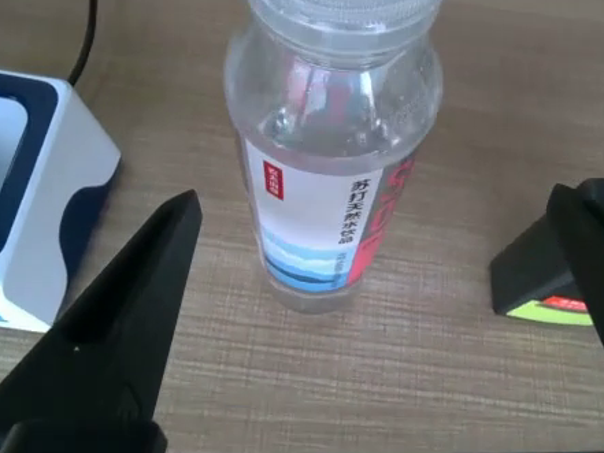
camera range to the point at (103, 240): 10.7 inches
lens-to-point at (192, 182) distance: 11.5 inches
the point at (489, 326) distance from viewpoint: 10.2 inches
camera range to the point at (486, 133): 12.3 inches
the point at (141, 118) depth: 12.1 inches
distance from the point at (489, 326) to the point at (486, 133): 5.5 inches
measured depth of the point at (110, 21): 13.5 inches
